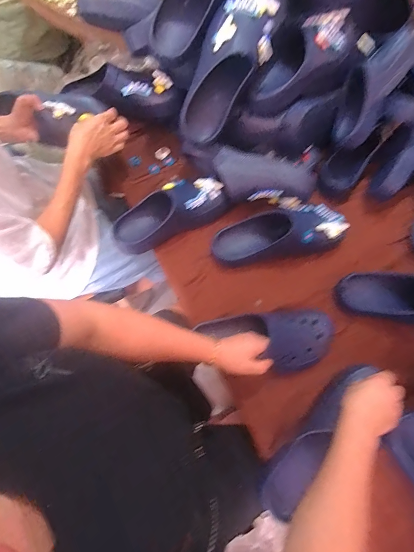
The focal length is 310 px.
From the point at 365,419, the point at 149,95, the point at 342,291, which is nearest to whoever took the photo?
the point at 365,419

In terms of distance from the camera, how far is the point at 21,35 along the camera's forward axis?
141.8 centimetres

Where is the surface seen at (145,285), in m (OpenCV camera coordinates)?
(-0.196, 0.030, 1.015)

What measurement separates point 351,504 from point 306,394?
24.7cm

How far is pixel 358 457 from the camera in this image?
16.09 inches

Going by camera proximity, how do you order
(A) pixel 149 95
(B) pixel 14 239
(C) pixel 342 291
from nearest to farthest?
(B) pixel 14 239
(C) pixel 342 291
(A) pixel 149 95

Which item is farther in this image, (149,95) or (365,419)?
(149,95)

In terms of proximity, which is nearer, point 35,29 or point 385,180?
point 385,180

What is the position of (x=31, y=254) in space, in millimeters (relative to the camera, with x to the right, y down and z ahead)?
(-312, -39, 567)

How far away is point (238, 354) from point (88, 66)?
0.832 m

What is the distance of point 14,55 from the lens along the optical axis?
1.471 meters

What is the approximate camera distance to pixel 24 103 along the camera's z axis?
2.121 ft

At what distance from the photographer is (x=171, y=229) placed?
0.671 metres

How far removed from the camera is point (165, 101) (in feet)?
2.455

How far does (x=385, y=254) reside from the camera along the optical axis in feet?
2.338

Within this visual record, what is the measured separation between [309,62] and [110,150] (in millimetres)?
433

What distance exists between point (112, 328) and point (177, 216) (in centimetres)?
29.6

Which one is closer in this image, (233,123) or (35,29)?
(233,123)

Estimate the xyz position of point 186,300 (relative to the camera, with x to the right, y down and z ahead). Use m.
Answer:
(-0.042, 0.052, 0.662)

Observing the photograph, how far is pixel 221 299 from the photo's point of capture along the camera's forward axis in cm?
65.9

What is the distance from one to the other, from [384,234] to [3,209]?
776mm

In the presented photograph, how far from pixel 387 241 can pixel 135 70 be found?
0.729 m

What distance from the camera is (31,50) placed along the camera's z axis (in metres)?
1.468
